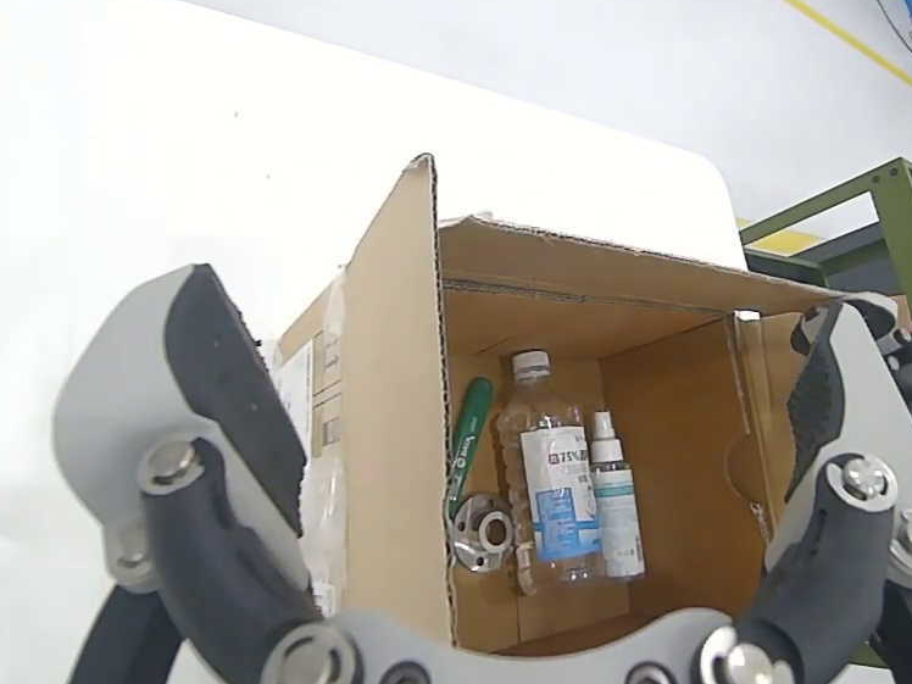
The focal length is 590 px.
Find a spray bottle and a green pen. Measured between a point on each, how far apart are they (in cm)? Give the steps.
Spray bottle: at (616, 506), depth ≈ 47.7 cm
Green pen: at (470, 429), depth ≈ 45.5 cm
Gap in the image plane ≈ 13.6 cm
Depth gap = 47.7 - 45.5 = 2.2 cm
Distance = √(gap in the image plane² + depth gap²) = √(13.6² + 2.2²) = 13.8 cm
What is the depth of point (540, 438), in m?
0.435
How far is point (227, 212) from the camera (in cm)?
40.7
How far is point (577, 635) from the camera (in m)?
0.445
